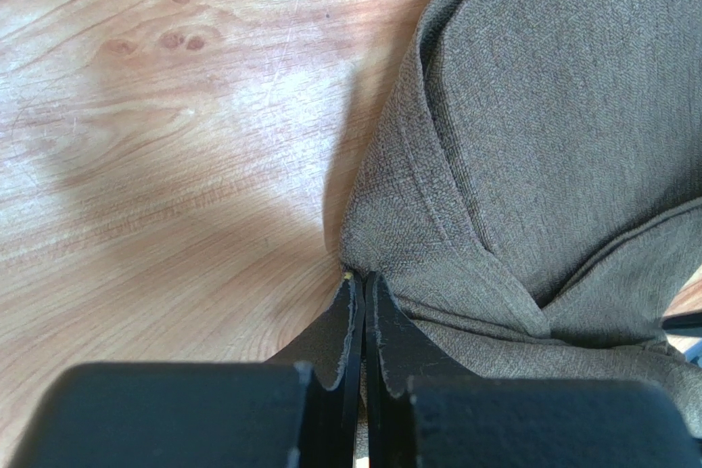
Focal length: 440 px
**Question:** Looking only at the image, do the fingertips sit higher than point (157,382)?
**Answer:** yes

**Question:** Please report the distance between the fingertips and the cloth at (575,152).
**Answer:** 0.106 metres

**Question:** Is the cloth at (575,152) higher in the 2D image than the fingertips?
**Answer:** yes

